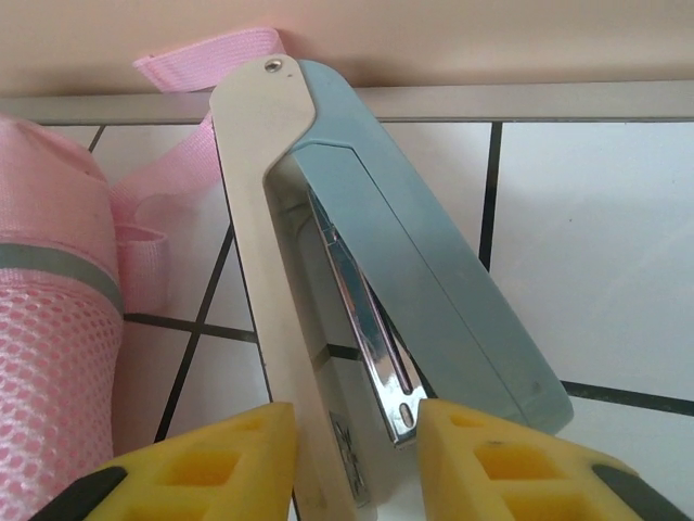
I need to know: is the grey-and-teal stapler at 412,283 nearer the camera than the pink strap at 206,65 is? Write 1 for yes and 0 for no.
1
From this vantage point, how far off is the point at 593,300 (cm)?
13.1 centimetres.
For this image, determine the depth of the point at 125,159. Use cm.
21.5 centimetres.
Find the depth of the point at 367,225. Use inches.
4.7 inches.
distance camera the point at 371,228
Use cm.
11.8 centimetres.
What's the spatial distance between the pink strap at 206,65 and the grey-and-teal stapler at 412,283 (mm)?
173 millimetres.
